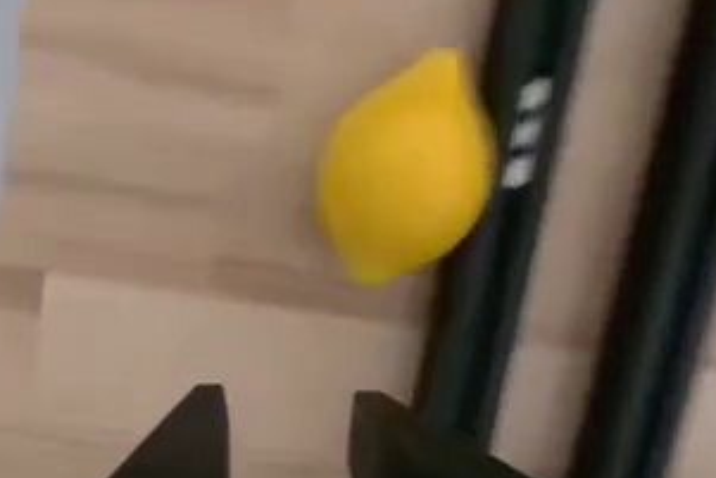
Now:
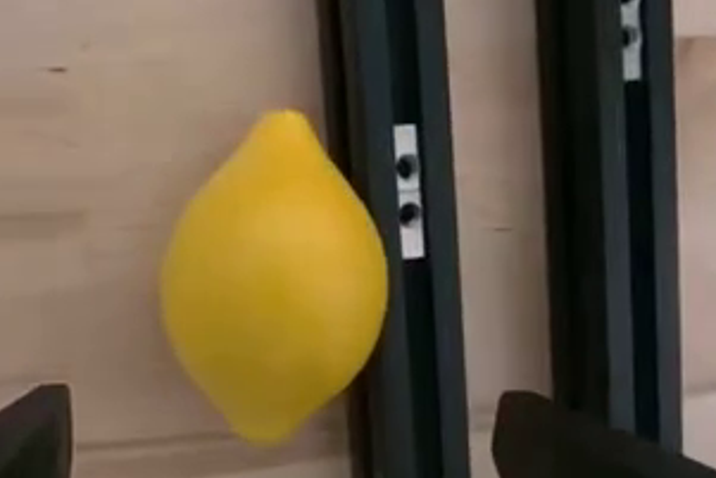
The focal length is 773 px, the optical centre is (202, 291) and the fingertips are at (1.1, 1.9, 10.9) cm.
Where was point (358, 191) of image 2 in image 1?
[490, 119]
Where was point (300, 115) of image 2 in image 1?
[457, 54]
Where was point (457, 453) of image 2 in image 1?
[506, 345]
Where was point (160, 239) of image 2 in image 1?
[328, 126]
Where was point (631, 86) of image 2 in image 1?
out of view
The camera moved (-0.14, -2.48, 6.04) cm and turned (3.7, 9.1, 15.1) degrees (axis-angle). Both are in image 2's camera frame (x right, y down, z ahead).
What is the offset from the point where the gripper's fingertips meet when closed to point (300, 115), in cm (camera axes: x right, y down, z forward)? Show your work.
Same point in image 1: (457, 54)
Lens distortion: small
Corrected for the turn = (457, 54) rotated by (-3.7, -9.1, -15.1) degrees = (265, 74)
Parallax in y = 74 - 115 = -41 px
Pixels from centre = 74 - 291 = -217 px
Depth = (focal length · move down - pixels from centre · move ahead) / parallax = (773 · (-2.48) - (-217) · 6.04) / (-41) = (-1917.04 - (-1310.68)) / (-41) = -606.36 / (-41) = 14.8 cm
Right of the camera = (x - centre x) · depth / focal length = (300 - 202) · 14.8 / 773 = 1.9 cm
Down from the camera = (y - centre y) · depth / focal length = (115 - 291) · 14.8 / 773 = -3.4 cm
From the fingertips = (right, down, depth) - fingertips = (1.9, -3.4, 14.8) - (1.1, 1.9, 10.9) = (0.8, -5.3, 3.9) cm
If I closed now, would that point be between the fingertips? no
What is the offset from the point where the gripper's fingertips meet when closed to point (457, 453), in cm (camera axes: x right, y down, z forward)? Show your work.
Same point in image 1: (506, 345)
Lens distortion: small
Corrected for the turn = (506, 345) rotated by (-3.7, -9.1, -15.1) degrees = (383, 329)
Parallax in y = 329 - 453 = -124 px
Pixels from centre = 329 - 291 = 38 px
Depth = (focal length · move down - pixels from centre · move ahead) / parallax = (773 · (-2.48) - 38 · 6.04) / (-124) = (-1917.04 - 229.52) / (-124) = -2146.56 / (-124) = 17.3 cm
Right of the camera = (x - centre x) · depth / focal length = (457 - 202) · 17.3 / 773 = 5.7 cm
Down from the camera = (y - centre y) · depth / focal length = (453 - 291) · 17.3 / 773 = 3.6 cm
From the fingertips = (right, down, depth) - fingertips = (5.7, 3.6, 17.3) - (1.1, 1.9, 10.9) = (4.6, 1.7, 6.4) cm
If I closed now, would that point be between the fingertips? no
